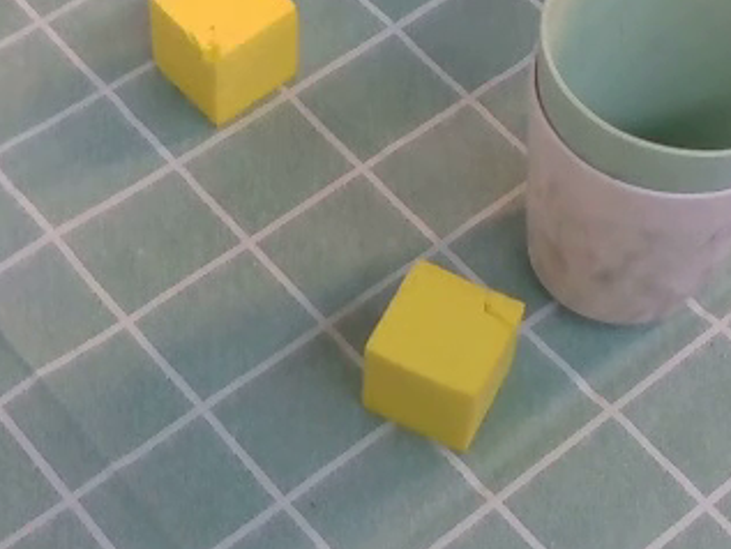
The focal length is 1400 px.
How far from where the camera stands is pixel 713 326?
0.442m

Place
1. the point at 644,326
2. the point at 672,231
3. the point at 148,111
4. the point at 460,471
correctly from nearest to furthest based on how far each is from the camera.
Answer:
the point at 672,231 < the point at 460,471 < the point at 644,326 < the point at 148,111

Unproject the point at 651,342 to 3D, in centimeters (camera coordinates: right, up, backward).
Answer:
(9.0, -2.1, -43.8)

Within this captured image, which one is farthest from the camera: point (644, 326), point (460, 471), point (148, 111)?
point (148, 111)

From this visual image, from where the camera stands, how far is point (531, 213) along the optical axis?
16.72 inches

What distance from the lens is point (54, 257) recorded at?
0.452 meters

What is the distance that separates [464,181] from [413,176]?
0.056 ft

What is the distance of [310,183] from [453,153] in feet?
0.164

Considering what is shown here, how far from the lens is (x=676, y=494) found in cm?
40.9

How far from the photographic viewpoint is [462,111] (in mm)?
488

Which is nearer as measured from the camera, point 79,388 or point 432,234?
point 79,388

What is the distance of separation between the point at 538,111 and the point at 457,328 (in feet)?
0.210

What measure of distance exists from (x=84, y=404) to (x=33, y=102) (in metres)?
0.120

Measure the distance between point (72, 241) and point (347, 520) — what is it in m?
0.132

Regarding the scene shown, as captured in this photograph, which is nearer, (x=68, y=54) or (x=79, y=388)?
(x=79, y=388)

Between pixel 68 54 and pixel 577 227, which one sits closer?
pixel 577 227

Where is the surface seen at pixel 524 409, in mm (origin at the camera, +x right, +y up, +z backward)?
(48, -41, -424)

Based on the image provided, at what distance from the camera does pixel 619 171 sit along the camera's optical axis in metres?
0.363

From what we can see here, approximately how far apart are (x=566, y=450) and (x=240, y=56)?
0.165 m

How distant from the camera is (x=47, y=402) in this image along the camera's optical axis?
1.388ft

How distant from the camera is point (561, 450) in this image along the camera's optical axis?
416 mm

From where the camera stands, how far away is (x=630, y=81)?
42.7cm

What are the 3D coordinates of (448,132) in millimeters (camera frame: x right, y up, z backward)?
(28, 48, -483)
